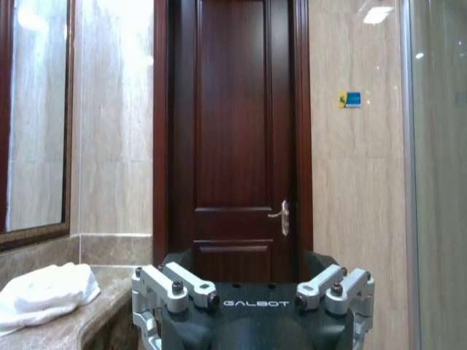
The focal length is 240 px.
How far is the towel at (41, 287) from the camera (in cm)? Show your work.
Actual span ≈ 16.2 cm
Endpoints: (36, 270), (52, 319)
Apparent span = sqrt((52 - 36)^2 + (319 - 270)^2) = 52 px
Depth = focal length * actual span / apparent span = 240 * 16.2 / 52 = 74.8 cm
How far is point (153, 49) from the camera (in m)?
1.239
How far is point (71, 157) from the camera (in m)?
1.119
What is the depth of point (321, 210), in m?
1.227
